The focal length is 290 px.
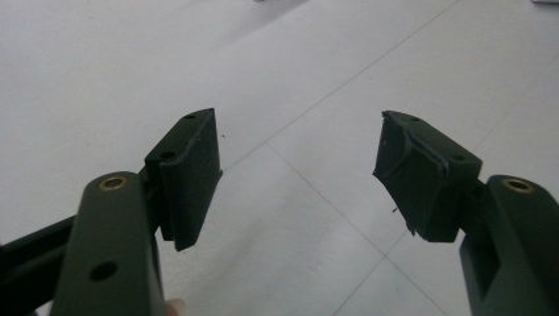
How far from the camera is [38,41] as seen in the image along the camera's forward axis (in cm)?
21.5

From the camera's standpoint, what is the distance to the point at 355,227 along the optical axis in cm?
15.0

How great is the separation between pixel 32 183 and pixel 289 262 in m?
0.146

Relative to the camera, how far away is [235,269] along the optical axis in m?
0.137

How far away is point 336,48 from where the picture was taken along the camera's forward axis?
22.1cm

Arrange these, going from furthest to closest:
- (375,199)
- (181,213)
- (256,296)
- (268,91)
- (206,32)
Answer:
(206,32)
(268,91)
(375,199)
(256,296)
(181,213)

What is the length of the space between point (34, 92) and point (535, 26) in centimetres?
39.2

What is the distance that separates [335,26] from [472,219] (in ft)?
0.662

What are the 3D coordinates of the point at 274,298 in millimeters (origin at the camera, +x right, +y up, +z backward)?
(-1, -65, -131)

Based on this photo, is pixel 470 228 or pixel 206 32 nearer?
pixel 470 228

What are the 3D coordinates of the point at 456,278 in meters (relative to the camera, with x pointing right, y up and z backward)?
(0.087, -0.059, -0.138)

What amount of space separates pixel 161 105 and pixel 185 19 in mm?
94

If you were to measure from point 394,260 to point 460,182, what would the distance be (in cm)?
8.0

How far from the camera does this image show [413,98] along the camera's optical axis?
197 millimetres

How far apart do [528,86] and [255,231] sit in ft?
0.730

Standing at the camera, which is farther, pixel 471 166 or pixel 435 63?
pixel 435 63

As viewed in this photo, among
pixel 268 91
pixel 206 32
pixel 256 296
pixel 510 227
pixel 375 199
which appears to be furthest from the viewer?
pixel 206 32

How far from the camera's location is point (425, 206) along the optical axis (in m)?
0.084

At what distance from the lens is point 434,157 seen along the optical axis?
7.9 centimetres

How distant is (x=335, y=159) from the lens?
0.170 m

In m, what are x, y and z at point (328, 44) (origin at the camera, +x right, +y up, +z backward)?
(0.040, 0.089, -0.223)

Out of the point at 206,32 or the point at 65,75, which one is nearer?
the point at 65,75

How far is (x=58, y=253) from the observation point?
0.216 feet
